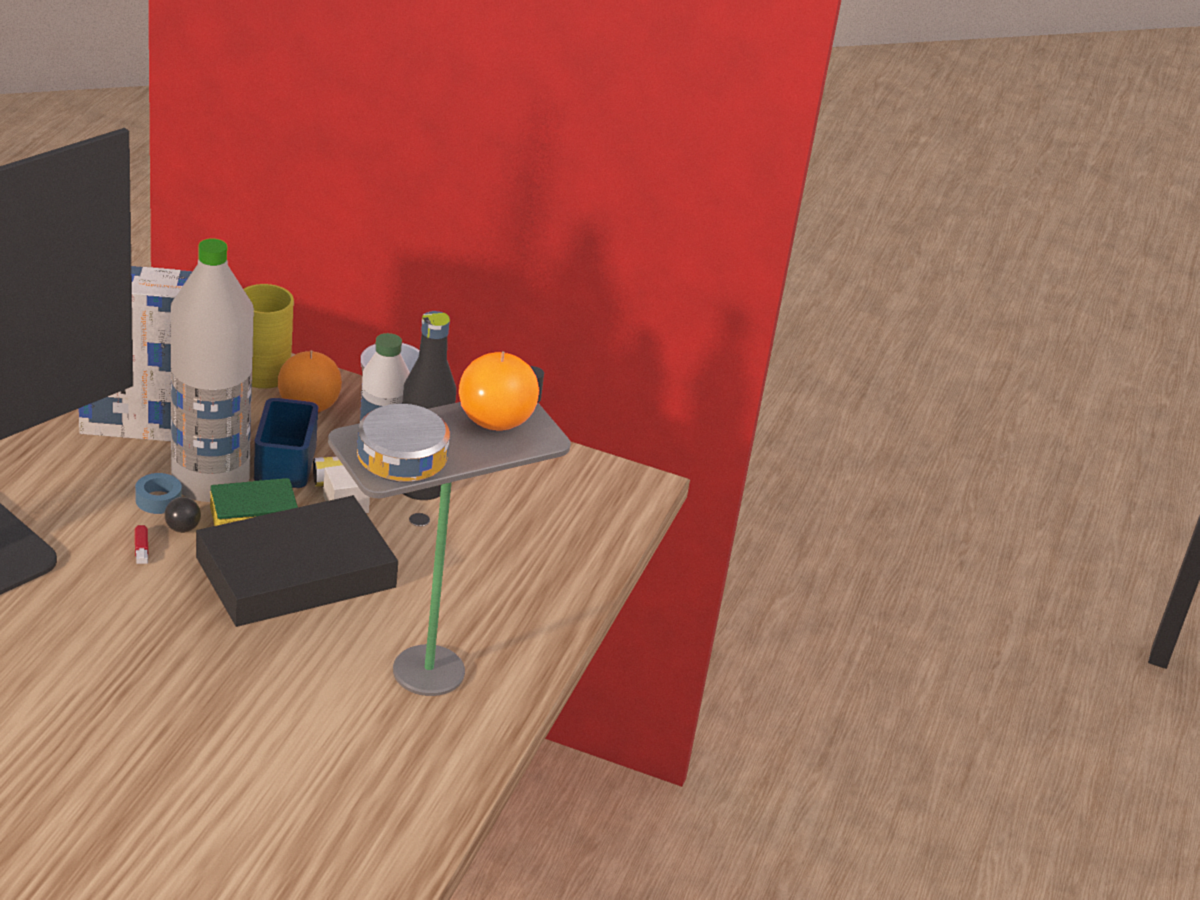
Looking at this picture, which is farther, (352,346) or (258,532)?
(352,346)

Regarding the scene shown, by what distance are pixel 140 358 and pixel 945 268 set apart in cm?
255.3

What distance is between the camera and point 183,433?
91.27 inches

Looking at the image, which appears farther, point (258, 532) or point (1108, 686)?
point (1108, 686)

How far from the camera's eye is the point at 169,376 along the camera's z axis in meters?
2.393

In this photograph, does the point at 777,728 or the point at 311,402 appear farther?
the point at 777,728

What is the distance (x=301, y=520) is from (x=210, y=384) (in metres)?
0.178

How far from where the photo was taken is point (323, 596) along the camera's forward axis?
223.6 cm

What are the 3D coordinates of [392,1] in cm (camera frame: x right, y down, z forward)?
(-26.3, -56.8, 264.3)

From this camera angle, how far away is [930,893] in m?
3.071

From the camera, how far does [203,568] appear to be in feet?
7.433

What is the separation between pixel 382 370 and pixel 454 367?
0.521 meters

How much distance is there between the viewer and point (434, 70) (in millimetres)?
2675

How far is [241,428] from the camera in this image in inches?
91.72

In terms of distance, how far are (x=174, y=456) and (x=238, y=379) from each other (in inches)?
5.39

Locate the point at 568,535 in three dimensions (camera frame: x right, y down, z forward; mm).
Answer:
(-36, 98, 2393)

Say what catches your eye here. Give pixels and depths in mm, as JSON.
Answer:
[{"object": "box", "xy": [295, 560], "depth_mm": 2239}]

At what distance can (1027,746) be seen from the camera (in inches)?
132.04
